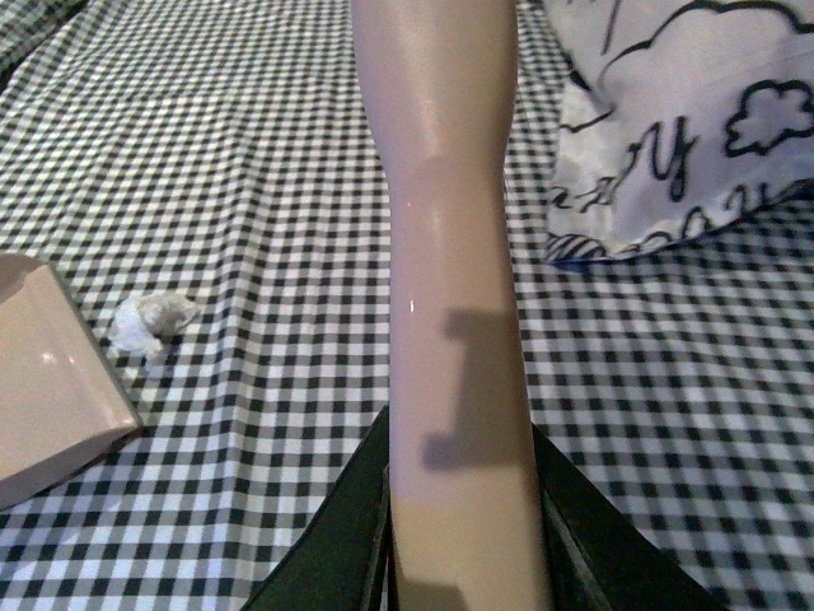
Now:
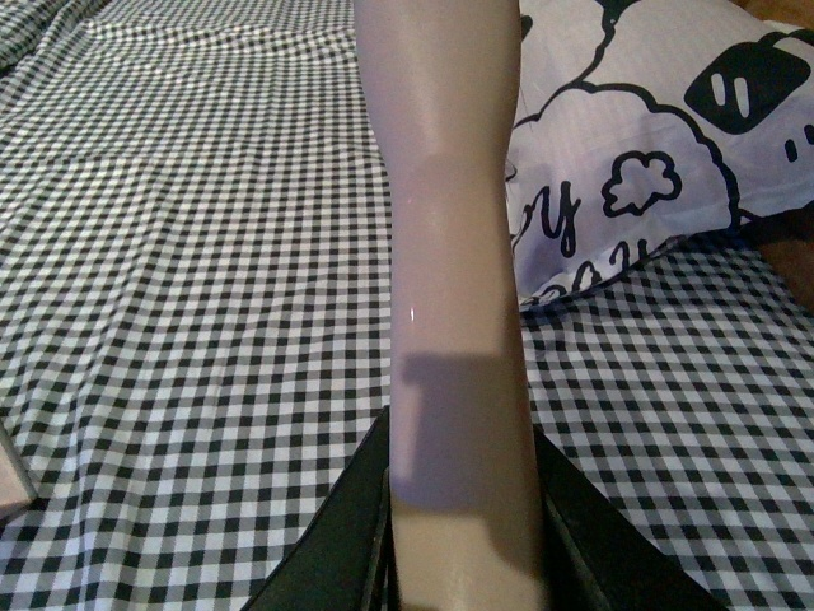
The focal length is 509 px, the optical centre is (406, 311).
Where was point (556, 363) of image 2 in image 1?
[659, 313]
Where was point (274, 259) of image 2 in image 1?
[356, 197]
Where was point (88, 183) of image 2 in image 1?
[166, 120]
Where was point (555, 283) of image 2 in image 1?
[659, 229]
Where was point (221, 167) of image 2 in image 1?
[297, 103]
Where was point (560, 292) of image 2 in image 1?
[666, 239]
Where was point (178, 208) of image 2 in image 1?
[257, 144]
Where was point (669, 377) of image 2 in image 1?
[785, 333]
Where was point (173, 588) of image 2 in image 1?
[279, 516]
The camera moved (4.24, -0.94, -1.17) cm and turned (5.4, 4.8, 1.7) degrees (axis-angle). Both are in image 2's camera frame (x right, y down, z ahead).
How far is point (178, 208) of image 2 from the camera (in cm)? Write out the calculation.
Same point in image 1: (257, 144)
Lens distortion: small
With the camera's turn undone = (257, 144) rotated by (-5.4, -4.8, -1.7) degrees = (210, 197)
Disparity in x = 210 − 178 = 32 px
Pixels from centre = 210 − 406 = -196 px
Depth = (focal length × move right − pixels from centre × move ahead) / disparity = (509 × 4.24 − (-196) × (-1.17)) / 32 = (2158.16 − 229.32) / 32 = 1928.84 / 32 = 60.3 cm
